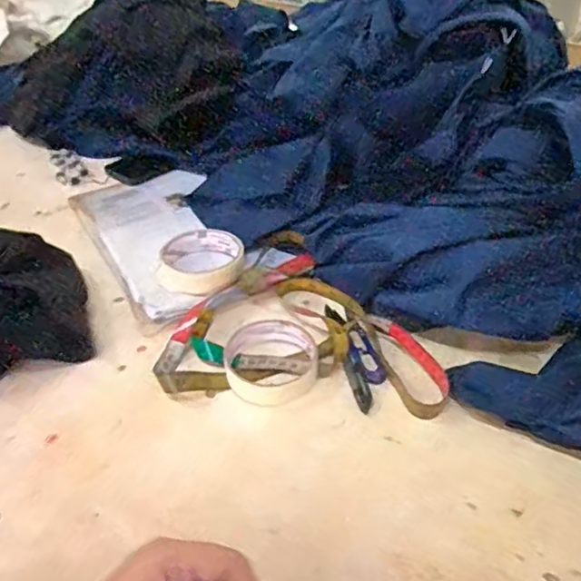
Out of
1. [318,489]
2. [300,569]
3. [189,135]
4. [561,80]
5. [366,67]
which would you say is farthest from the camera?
[189,135]

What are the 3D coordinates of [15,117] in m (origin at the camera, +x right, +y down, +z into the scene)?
(-0.447, -0.282, 1.006)

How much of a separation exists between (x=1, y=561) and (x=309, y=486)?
227 mm

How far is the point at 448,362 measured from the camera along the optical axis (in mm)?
552

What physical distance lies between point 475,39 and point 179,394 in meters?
0.507

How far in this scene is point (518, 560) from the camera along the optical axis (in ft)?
1.374

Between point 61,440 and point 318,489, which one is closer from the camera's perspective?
point 318,489

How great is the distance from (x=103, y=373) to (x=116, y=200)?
31.5 cm

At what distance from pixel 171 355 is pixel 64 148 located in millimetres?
494

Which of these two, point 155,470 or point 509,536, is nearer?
point 509,536

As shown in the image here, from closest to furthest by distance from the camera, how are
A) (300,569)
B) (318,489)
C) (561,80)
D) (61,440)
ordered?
1. (300,569)
2. (318,489)
3. (61,440)
4. (561,80)

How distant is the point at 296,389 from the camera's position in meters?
0.540

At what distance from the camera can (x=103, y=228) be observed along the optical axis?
30.01 inches

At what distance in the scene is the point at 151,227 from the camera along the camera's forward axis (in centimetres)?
73.6

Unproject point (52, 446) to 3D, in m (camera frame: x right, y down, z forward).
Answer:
(-0.198, 0.129, 0.512)

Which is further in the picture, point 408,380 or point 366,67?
point 366,67

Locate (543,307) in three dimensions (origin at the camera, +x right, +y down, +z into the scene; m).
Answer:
(0.226, 0.015, 0.552)

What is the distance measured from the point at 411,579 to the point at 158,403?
0.251m

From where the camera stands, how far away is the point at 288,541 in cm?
43.3

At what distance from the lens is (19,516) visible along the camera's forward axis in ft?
1.527

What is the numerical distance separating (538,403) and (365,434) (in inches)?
5.52

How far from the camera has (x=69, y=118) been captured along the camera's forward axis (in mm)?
945

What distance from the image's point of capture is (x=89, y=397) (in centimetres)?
55.5
